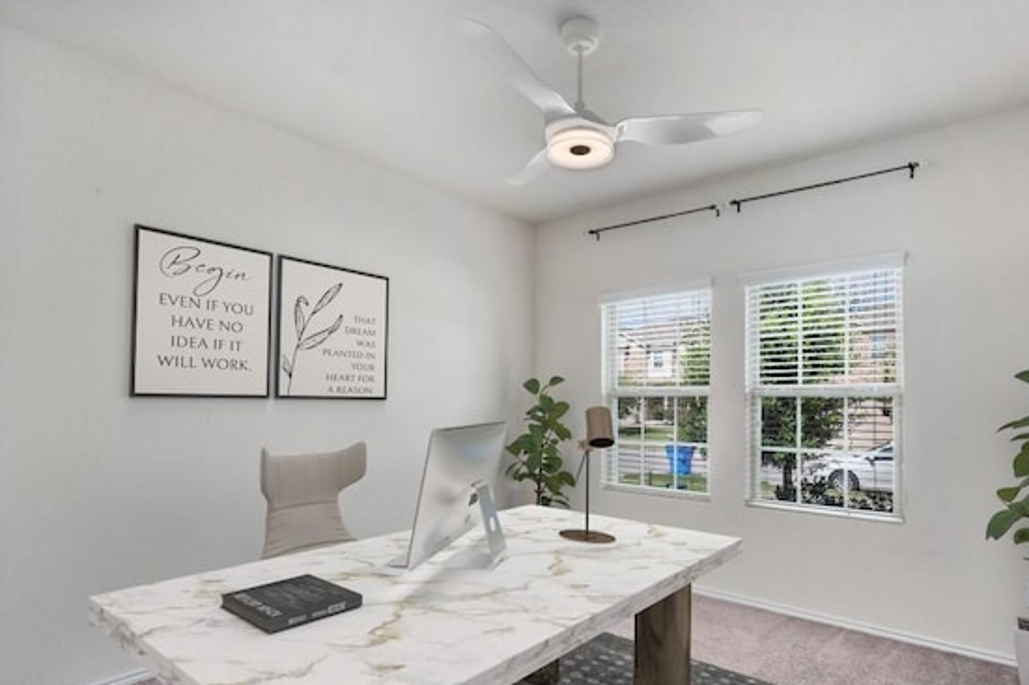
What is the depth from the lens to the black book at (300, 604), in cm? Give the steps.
Edges: (221, 606), (362, 597)
True size across the line of sight: about 33.6 cm
Apparent size = sqrt((362 - 221)^2 + (606 - 597)^2) = 141 px
Focal length: about 590 px
Depth = focal length * true size / apparent size = 590 * 33.6 / 141 = 140.6 cm
